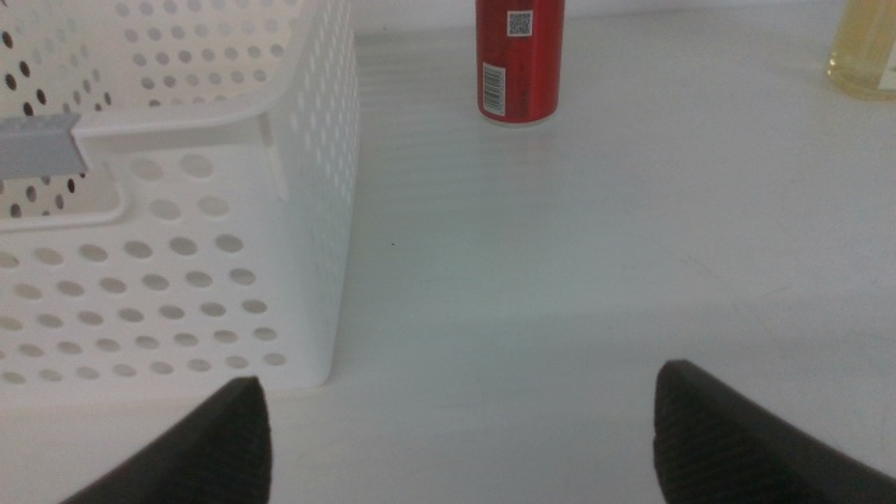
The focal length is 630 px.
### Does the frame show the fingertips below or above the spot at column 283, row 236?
Below

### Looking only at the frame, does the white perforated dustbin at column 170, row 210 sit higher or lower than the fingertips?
Higher

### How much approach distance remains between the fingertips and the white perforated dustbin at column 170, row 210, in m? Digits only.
0.094

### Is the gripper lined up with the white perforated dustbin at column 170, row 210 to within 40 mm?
No

